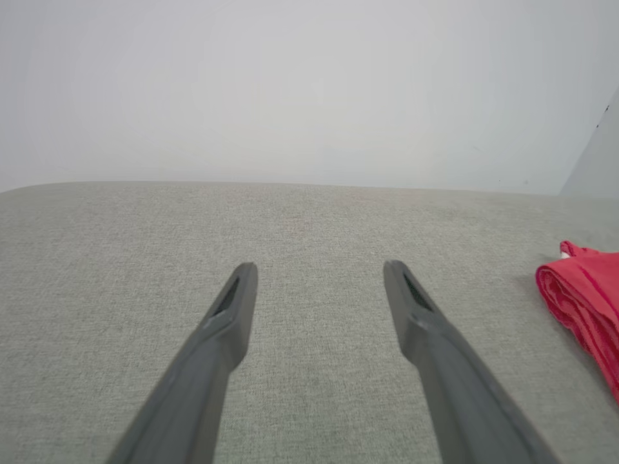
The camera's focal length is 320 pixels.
### The spot at (x=535, y=322) vs the spot at (x=252, y=185): is the first one nearer the camera?
yep

### The spot at (x=541, y=145) vs the spot at (x=543, y=45): is the first one nearer the camera?
nope

### The spot at (x=2, y=205) vs the spot at (x=31, y=352): is the first one nearer the camera?
nope

### What's the distance from my viewpoint to the spot at (x=115, y=341)?
8.2 in

